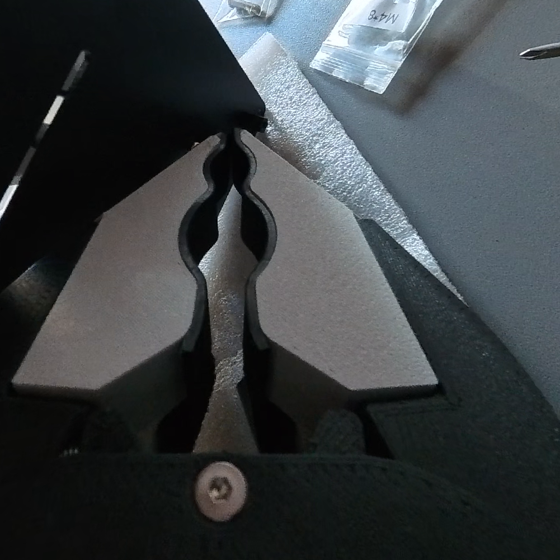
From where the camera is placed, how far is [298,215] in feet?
0.320

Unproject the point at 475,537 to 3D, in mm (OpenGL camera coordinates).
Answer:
(19, -25, -56)

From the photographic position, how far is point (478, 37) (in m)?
0.129

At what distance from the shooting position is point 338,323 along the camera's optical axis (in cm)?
7.9

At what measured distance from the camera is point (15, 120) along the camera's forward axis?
0.078m

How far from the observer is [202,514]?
56mm

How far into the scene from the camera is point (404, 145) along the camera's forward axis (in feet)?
0.455

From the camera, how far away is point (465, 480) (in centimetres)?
6.4

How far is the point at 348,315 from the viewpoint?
8.0 cm

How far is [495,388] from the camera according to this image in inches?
2.86
